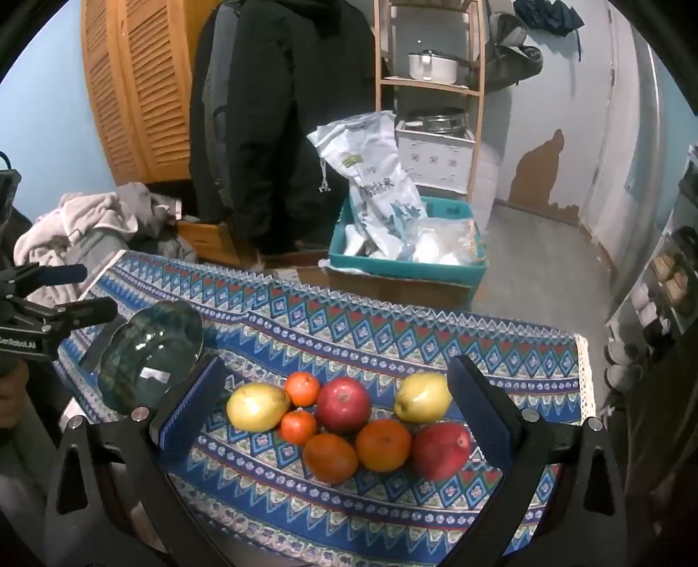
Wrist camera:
Question: farther from camera: the surface at (262, 114) than the surface at (282, 323)? Write 1 for yes and 0 for no.
Answer: 1

Question: Going by depth from the camera, is the surface at (202, 152) the nearer one relative to the surface at (472, 356)? Write 1 for yes and 0 for no.
Answer: 0

Question: How far away from the viewer does the surface at (306, 169) sit?
Answer: roughly 662 millimetres

Question: What is the direct line distance between the surface at (472, 356) and the surface at (363, 380)?
Answer: roughly 174 millimetres

Question: For the log: distance between the surface at (306, 169) and the surface at (262, 114)?
Answer: roughly 195 millimetres

